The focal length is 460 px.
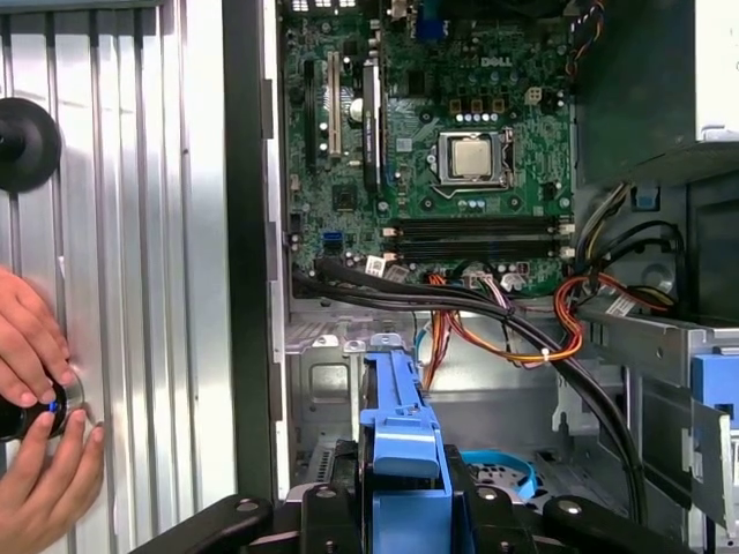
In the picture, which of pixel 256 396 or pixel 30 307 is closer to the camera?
pixel 256 396

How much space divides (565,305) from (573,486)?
14.4cm

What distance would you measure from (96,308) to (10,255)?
9.1 centimetres

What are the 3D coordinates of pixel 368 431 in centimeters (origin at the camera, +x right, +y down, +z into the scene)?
(0.0, 4.6, 14.0)

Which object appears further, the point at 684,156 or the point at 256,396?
the point at 684,156

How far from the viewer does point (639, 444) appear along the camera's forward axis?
0.985 feet

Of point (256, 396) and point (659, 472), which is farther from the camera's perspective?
point (659, 472)

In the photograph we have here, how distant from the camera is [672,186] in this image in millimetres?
400

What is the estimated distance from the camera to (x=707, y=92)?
250mm

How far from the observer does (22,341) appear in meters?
0.370

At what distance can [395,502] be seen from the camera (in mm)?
115

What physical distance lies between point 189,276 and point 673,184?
0.438 metres

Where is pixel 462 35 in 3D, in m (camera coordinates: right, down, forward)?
(0.079, -0.212, 0.388)

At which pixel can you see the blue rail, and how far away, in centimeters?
[398,405], 15.4 centimeters

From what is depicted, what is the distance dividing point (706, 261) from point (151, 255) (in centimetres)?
48.4

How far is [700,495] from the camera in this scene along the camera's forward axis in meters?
0.243

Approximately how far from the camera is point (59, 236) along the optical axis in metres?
0.414

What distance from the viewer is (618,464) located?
1.072 feet
